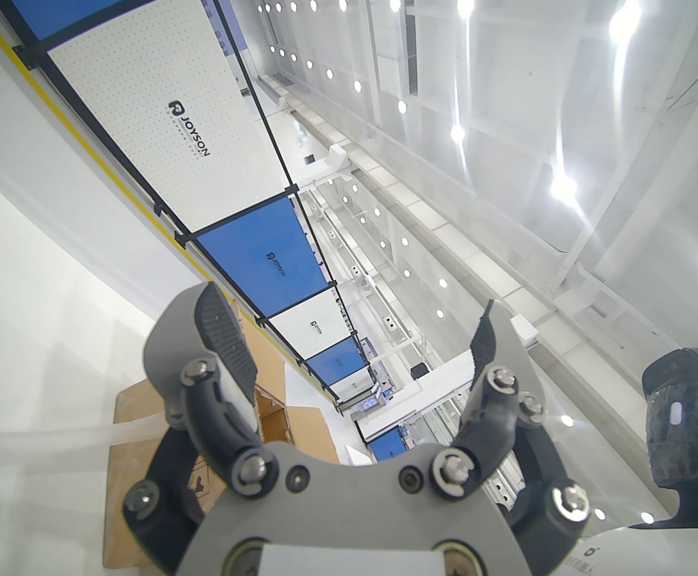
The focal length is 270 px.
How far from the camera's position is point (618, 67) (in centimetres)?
225.3

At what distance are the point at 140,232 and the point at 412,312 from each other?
19.763 feet

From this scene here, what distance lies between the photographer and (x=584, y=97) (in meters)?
2.69

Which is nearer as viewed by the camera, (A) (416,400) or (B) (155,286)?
(B) (155,286)

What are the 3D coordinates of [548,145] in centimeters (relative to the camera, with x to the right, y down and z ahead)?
(260.4, -186.9, 333.6)

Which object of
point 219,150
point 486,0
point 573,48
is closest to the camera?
point 219,150

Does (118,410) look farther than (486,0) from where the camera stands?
No

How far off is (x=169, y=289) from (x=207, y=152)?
1.09 meters

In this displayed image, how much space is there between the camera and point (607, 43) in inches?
86.78

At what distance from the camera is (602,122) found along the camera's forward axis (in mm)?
2652

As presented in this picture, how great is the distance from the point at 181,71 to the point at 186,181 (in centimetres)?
73.6

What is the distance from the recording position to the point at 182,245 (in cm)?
233.4

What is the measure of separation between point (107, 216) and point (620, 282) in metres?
5.35

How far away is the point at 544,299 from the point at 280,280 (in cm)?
455.8

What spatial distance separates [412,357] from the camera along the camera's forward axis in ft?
21.32

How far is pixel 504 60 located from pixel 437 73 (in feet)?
4.40

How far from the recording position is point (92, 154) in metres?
1.70

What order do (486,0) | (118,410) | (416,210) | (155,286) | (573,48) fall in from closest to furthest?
1. (118,410)
2. (155,286)
3. (573,48)
4. (486,0)
5. (416,210)

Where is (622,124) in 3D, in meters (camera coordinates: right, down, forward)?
(2.867, -1.721, 2.506)

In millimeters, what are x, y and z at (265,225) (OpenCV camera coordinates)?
(-799, -600, 2584)

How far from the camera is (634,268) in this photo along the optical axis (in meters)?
3.06

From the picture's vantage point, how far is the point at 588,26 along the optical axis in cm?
225.8

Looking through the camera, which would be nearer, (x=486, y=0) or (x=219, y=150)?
(x=219, y=150)
